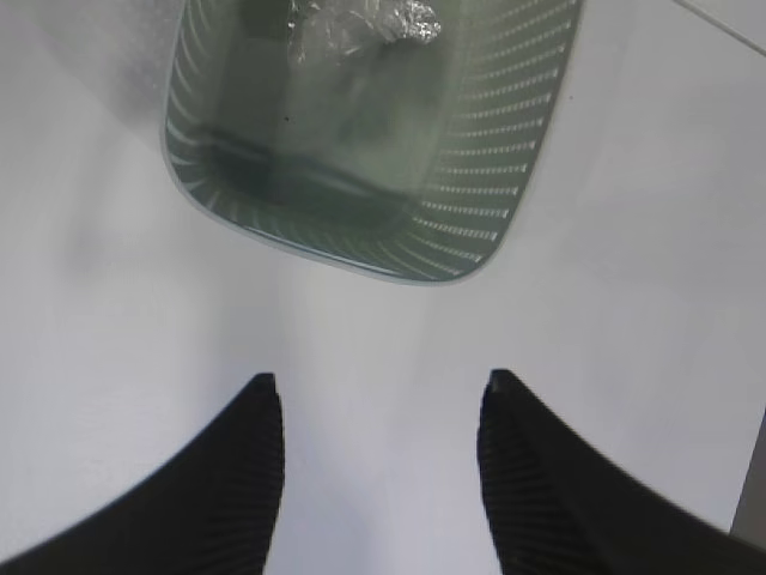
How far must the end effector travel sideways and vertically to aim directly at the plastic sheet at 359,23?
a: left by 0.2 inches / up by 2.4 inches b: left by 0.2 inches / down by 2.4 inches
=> a
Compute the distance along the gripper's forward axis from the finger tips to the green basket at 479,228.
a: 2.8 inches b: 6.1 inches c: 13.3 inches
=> b
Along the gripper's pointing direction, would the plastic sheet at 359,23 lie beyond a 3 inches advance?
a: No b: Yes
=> b
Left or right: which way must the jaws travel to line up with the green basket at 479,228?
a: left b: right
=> b
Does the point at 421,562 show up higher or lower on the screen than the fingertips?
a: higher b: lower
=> b
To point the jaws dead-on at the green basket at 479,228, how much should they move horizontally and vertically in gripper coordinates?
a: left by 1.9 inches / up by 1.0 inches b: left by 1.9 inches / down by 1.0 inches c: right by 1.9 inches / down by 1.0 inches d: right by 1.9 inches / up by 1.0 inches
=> c
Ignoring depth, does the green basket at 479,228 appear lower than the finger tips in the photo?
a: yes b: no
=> b
